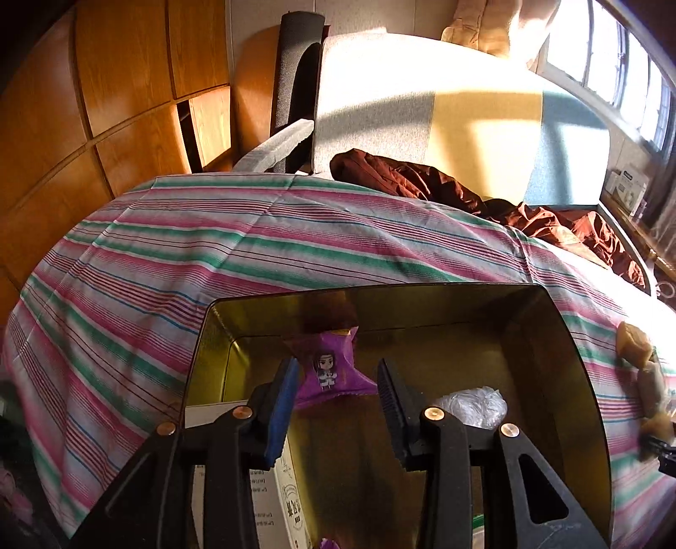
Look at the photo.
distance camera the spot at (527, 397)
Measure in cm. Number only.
16.5
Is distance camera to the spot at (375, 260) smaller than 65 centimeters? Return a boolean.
True
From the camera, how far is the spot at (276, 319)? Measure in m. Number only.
0.190
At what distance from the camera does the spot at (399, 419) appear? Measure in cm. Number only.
7.5
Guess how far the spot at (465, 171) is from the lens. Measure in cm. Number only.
70.8
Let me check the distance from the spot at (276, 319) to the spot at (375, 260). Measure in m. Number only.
0.126
